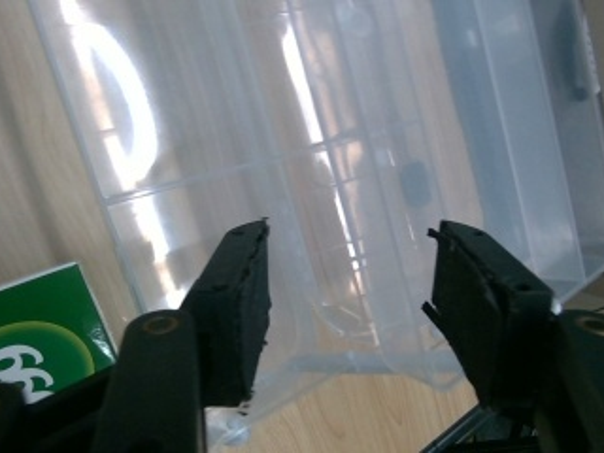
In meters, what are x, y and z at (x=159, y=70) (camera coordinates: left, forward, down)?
(0.100, 0.292, -0.110)

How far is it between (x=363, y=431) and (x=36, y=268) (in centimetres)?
28.7

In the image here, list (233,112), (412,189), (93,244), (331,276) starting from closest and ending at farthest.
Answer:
(93,244)
(233,112)
(331,276)
(412,189)

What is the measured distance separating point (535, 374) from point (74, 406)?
0.077m

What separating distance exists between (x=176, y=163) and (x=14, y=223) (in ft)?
0.340

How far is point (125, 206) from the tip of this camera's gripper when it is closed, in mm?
213

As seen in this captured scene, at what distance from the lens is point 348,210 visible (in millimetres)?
362

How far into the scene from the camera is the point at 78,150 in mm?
267

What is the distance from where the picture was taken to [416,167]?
40.0 cm

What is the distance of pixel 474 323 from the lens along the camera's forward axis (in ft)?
0.262

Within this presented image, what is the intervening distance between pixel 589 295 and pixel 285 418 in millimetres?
1359

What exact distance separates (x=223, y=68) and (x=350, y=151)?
4.99 inches

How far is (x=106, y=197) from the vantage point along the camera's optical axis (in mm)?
274

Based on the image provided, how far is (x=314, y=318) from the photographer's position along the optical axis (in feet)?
1.124

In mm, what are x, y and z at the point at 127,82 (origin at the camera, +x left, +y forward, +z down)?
(118, 282, -98)

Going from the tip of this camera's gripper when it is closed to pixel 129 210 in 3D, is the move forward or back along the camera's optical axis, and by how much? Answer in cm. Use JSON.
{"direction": "forward", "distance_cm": 16.8}

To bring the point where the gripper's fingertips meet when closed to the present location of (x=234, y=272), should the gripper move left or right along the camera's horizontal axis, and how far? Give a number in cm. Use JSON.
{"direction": "left", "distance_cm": 2.6}

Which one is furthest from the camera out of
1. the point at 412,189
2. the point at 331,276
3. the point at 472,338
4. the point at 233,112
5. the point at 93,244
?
the point at 412,189

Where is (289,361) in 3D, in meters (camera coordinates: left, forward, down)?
(0.010, 0.329, 0.108)

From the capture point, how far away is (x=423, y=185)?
0.403 metres

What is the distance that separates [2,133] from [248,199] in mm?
157

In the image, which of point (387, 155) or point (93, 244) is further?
point (387, 155)

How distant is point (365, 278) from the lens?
0.368m

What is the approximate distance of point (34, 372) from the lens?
185mm

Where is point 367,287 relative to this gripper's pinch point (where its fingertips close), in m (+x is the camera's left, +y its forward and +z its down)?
(-0.045, 0.256, 0.049)

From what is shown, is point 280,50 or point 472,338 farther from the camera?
point 280,50

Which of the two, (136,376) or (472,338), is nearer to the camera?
(136,376)
